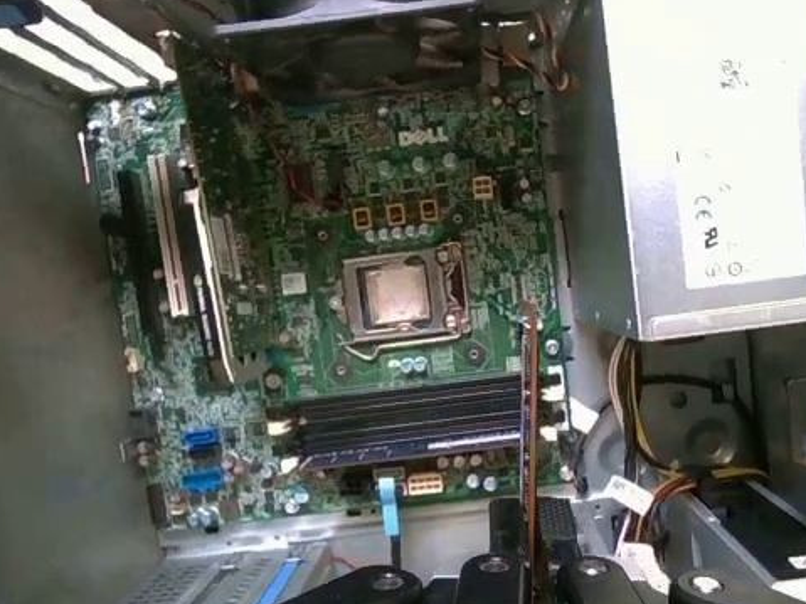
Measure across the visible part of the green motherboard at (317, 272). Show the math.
Real size ≈ 24.6 cm
Edges: (116, 297), (554, 244)
Size in the image = √((554 - 116)² + (297 - 244)²) = 441 px
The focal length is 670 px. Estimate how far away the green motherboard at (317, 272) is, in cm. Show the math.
Distance from the camera = focal length × real size / size in the image = 670 × 24.6 / 441 = 37.4 cm
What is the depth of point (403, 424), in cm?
37.0
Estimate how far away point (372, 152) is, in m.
0.363
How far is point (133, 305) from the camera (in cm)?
37.0
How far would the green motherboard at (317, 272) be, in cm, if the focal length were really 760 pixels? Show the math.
Distance from the camera = focal length × real size / size in the image = 760 × 24.6 / 441 = 42.4 cm
